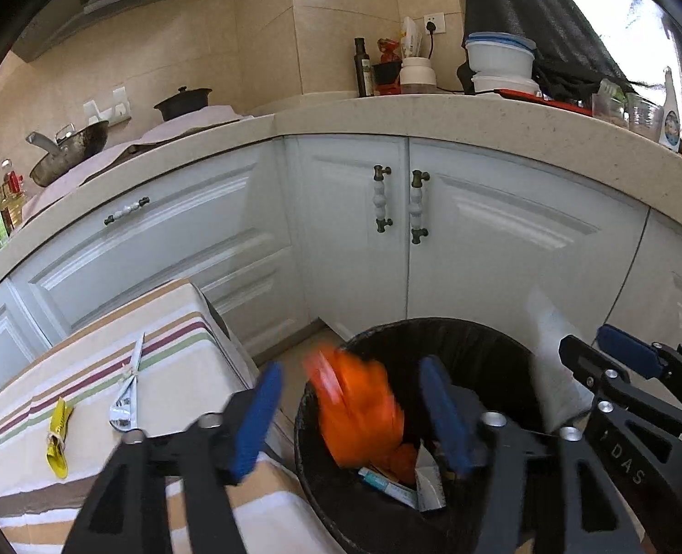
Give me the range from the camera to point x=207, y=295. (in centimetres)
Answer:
71
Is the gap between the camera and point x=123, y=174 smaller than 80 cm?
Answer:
Yes
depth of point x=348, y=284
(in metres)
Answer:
0.71
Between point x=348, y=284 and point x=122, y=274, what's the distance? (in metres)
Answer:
0.57
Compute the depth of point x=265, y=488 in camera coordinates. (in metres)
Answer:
0.12
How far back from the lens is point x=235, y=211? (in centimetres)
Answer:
67
